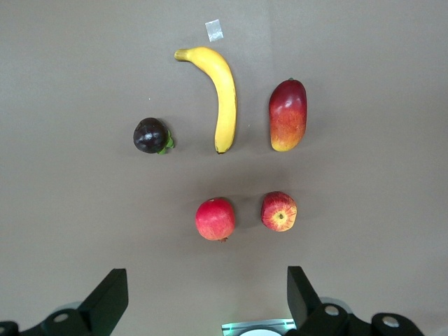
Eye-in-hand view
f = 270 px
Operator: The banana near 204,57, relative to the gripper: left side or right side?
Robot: left
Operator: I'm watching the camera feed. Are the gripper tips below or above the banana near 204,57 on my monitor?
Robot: below
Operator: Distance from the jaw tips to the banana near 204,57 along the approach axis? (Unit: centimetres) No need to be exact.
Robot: 29 cm
